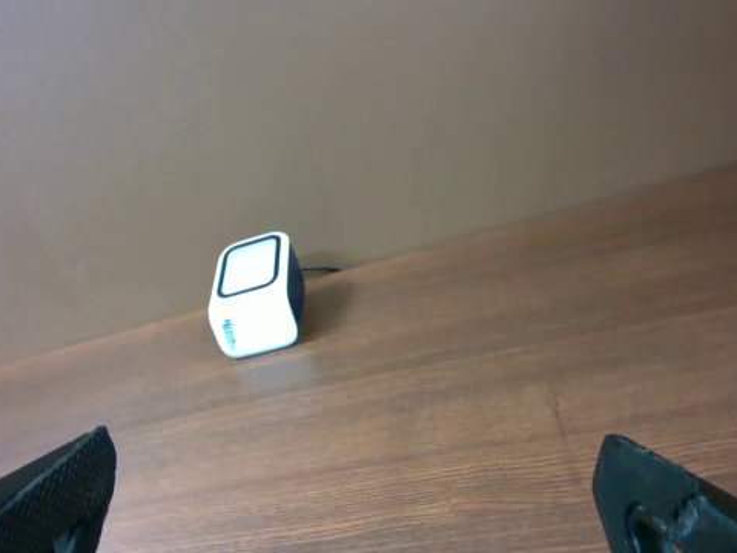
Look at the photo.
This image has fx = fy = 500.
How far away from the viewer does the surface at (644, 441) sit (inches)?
~11.6 inches

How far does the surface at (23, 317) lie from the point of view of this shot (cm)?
~69.6 centimeters

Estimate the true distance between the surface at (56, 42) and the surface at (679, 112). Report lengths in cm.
~68.8 centimeters

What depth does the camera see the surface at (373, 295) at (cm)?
~56.2 centimeters

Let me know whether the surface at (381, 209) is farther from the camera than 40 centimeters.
yes

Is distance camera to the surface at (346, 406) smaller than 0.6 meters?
yes

